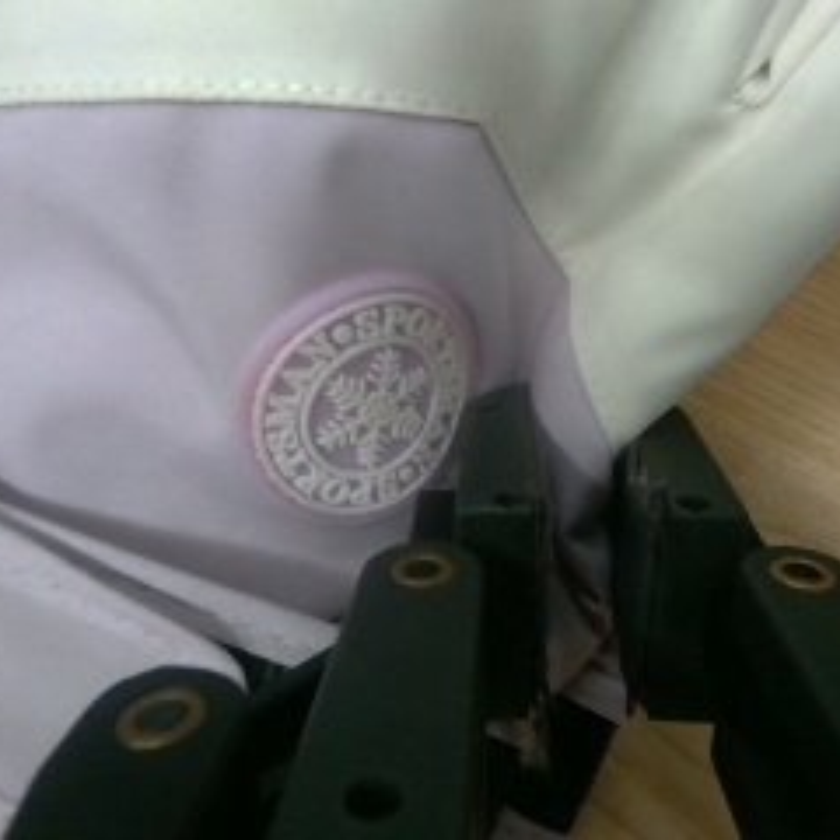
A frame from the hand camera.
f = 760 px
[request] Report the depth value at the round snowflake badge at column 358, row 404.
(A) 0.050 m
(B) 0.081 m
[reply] B
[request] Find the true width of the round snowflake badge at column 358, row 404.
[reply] 0.023 m
